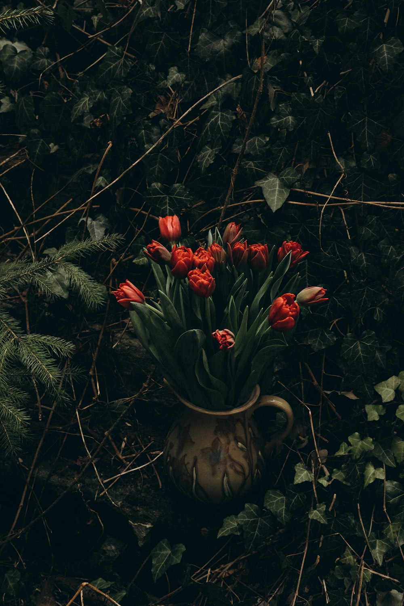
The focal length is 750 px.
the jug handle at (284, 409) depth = 112.7 centimeters
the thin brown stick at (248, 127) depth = 120.3 centimeters
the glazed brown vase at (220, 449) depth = 110.5 centimeters
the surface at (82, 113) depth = 131.6 centimeters
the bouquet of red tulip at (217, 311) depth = 110.9 centimeters
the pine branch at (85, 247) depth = 118.2 centimeters
